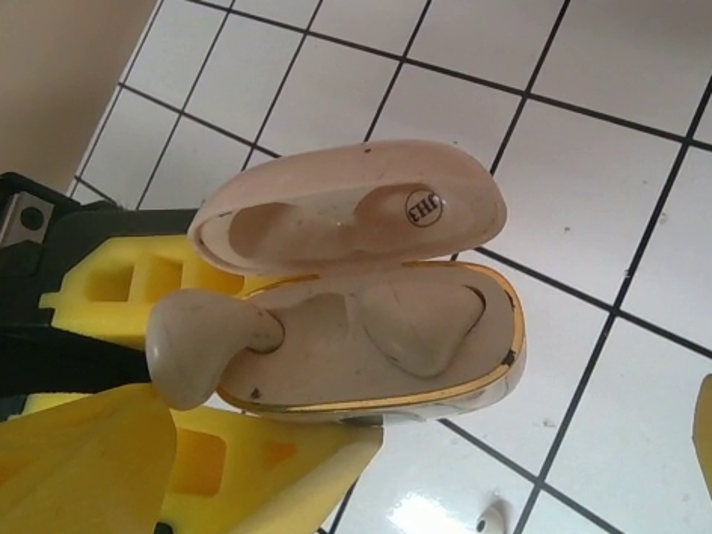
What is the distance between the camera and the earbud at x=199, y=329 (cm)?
Approx. 9 cm.
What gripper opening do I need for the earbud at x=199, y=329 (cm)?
Approx. 2 cm.
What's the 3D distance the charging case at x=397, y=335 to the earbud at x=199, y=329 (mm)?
Approx. 31 mm.
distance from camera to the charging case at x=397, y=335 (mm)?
Approx. 99 mm.
